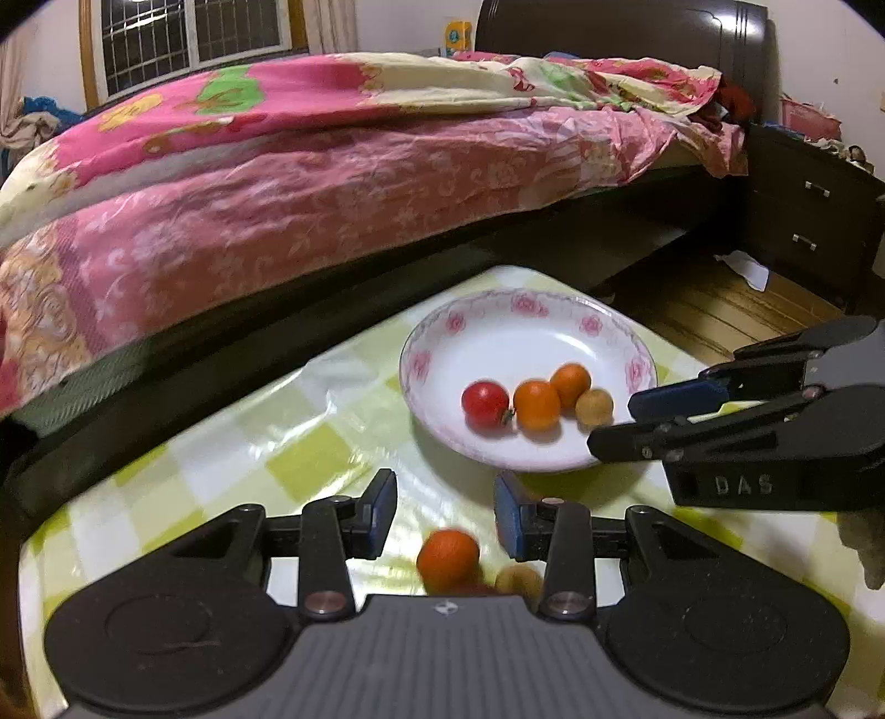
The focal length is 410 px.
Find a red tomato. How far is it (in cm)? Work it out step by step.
Position in the image: (485, 404)
Edge pixels: (485, 380), (485, 428)
Apparent size = 428 - 380 = 48 px
Real size ≈ 3.0 cm
Distance = focal length × real size / apparent size = 410 × 3.0 / 48 = 25.6 cm
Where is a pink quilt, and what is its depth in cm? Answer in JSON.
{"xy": [332, 177], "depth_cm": 28.9}
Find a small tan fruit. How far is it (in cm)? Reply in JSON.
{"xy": [518, 581], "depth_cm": 18.5}
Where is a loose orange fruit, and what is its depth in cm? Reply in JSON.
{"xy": [448, 559], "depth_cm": 18.7}
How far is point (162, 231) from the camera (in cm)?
22.4
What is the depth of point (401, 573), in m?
0.208
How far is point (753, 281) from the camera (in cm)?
98.0
